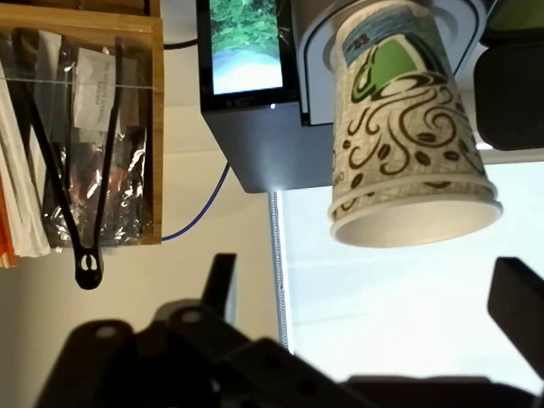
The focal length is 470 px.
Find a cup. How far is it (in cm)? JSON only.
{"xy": [414, 191], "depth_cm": 21.6}
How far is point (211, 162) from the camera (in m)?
1.033
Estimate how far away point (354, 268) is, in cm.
103.7
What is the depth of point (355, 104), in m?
0.250
